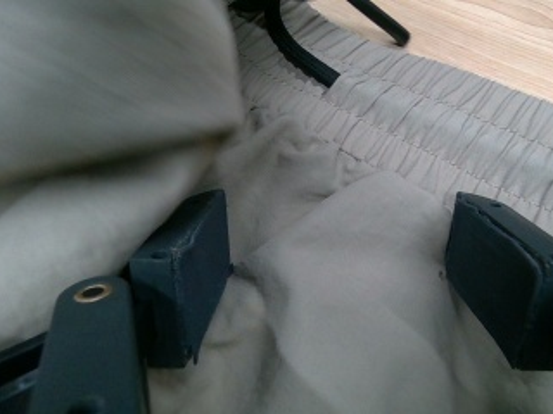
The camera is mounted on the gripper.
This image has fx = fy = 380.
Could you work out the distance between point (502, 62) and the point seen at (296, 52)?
0.083 m.
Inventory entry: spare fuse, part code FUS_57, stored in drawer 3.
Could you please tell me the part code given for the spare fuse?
The part code for the spare fuse is FUS_57.
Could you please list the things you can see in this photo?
Fabric garment, black cord, gripper fingers, wooden surface
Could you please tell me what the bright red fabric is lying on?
The fabric is actually greyish-beige; it's on a wood-grain surface.
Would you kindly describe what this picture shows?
A robot gripper's dark fingers are positioned over a crumpled, light-coloured garment with a gathered waistband, lying on a wood-grain surface.
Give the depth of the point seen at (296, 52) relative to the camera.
0.145 m.
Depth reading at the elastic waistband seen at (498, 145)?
0.111 m.
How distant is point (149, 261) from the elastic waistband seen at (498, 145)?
0.105 m.
